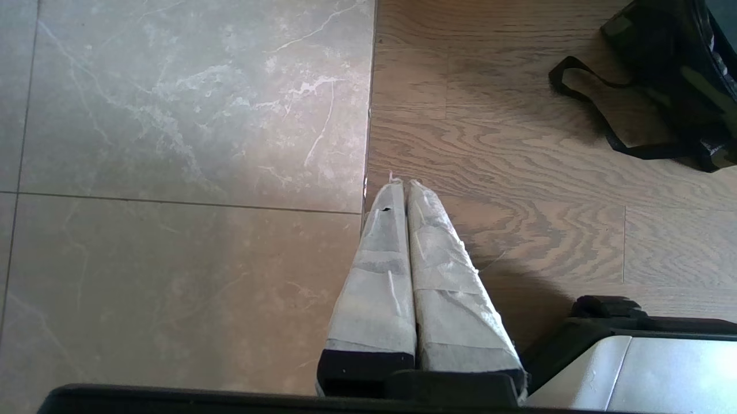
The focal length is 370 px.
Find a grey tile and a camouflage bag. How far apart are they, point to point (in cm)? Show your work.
Grey tile: at (200, 98), depth ≈ 64.7 cm
Camouflage bag: at (671, 36), depth ≈ 51.7 cm
Difference across the image ≈ 71.8 cm
Depth difference = 64.7 - 51.7 = 13.0 cm
Distance = sqrt(difference across the image^2 + depth difference^2) = sqrt(71.8^2 + 13.0^2) = 73.0 cm
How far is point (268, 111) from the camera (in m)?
0.643
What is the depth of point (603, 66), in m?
0.634
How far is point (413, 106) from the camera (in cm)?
63.9
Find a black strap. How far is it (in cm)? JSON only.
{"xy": [653, 151], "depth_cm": 58.4}
